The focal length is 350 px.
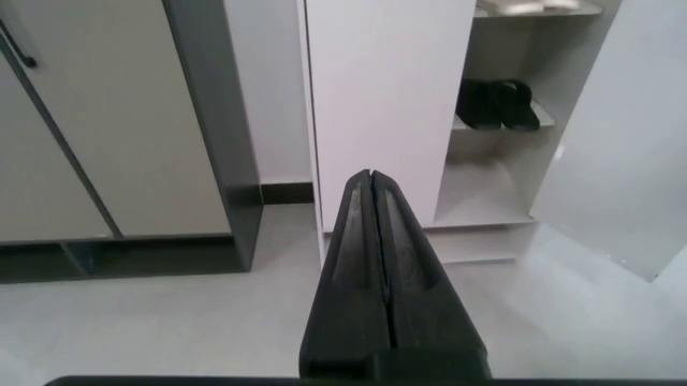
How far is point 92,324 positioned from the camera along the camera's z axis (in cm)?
72.4

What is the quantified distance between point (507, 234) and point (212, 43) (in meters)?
0.720

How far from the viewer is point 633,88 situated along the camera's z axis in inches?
20.04

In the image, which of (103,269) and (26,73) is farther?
(103,269)

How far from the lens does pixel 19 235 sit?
0.702 meters

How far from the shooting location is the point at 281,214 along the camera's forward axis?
0.946 meters

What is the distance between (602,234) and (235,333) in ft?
2.310

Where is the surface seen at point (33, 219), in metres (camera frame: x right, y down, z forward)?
(-0.575, 0.041, 0.677)

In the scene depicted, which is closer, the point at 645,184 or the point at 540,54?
the point at 645,184

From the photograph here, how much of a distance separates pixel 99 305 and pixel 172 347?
0.208 meters

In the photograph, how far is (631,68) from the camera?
1.641 ft

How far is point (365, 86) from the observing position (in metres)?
0.529

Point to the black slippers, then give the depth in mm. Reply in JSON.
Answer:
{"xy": [499, 103], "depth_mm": 670}

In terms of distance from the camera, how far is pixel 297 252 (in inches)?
33.44

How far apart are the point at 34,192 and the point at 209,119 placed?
352mm

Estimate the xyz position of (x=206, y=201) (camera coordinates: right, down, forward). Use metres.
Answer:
(-0.244, 0.006, 0.655)

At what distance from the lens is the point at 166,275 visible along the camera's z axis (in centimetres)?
79.7

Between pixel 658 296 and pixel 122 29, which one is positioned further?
pixel 658 296
